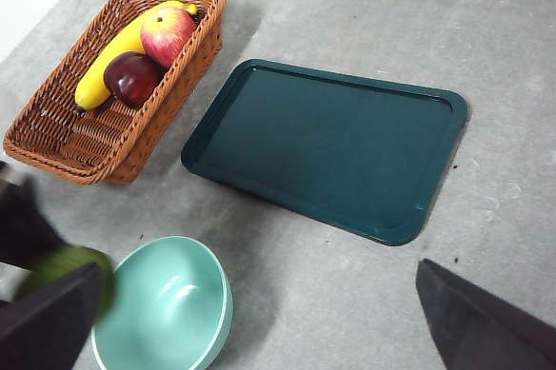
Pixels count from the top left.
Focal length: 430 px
Suppose the picture is shown in a mirror. Does the bowl at (163, 311) then appear on the left?
[A] yes
[B] no
Answer:
B
Would a small leftward step of the gripper, as seen by the wrist camera, shrink its side-to-side gap to the avocado at (69, 262)?
[A] no
[B] yes
Answer:
B
Nudging the avocado at (69, 262) so it sits further from the image's vertical centre line means moving it which way, left or right?
[A] left
[B] right
Answer:
A
To keep the part of the bowl at (163, 311) in view, which half of the photo should you cover, the left or right?
[A] left
[B] right
Answer:
B
